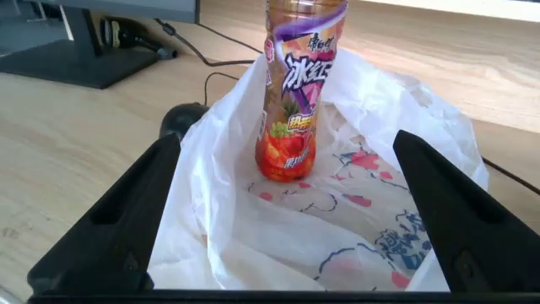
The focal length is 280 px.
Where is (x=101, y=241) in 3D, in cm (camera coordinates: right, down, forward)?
(-4.0, 2.2, 6.6)

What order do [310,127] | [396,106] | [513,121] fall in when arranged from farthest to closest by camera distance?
[513,121], [396,106], [310,127]

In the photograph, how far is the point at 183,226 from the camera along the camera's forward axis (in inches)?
7.83

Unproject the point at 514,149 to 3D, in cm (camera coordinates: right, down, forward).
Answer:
(36.9, -0.4, 41.2)

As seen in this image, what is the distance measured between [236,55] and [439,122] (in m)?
0.428

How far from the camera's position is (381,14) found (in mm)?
471

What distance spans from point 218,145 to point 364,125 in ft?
0.718

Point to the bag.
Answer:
(405, 127)

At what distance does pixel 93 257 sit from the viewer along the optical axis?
6.2 centimetres

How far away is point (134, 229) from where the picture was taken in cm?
7.8

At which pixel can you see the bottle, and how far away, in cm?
(294, 110), 23.4 cm

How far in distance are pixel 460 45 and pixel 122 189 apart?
0.545 metres

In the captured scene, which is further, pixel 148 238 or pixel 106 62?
pixel 106 62

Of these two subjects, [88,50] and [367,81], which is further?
[88,50]

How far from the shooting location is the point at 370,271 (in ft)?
0.708

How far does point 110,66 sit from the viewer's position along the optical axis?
0.526m

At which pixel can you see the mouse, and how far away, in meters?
[182, 118], 0.346 meters

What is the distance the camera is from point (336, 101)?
38.0cm

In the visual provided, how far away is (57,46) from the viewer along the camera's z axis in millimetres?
603

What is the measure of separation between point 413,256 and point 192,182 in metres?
0.196
